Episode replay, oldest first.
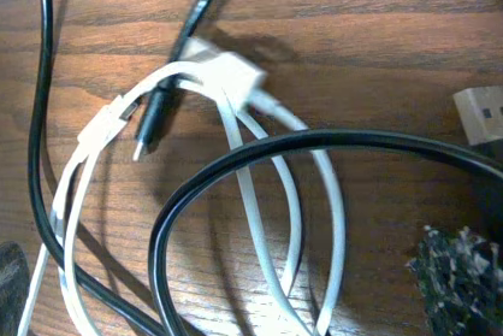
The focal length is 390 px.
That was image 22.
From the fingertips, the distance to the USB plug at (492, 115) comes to 7.8cm.
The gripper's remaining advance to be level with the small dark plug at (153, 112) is 5.2cm.
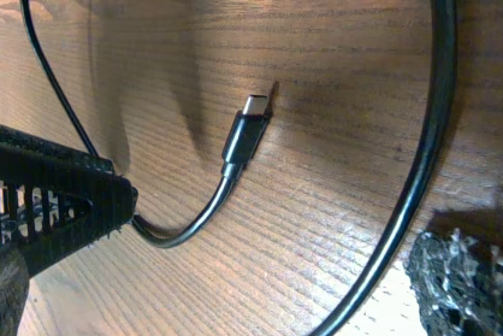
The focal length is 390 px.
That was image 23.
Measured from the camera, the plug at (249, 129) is 13.2cm away.
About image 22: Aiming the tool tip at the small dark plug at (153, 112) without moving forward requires 2.0cm to the left and 2.4cm up.
